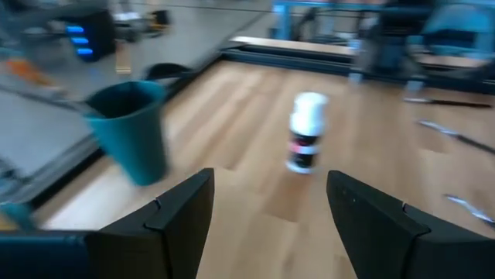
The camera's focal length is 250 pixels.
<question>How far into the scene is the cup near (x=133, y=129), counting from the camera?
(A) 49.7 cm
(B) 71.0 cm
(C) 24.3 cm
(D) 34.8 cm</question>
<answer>C</answer>
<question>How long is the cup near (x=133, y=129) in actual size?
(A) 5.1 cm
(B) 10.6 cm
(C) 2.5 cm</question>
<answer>B</answer>
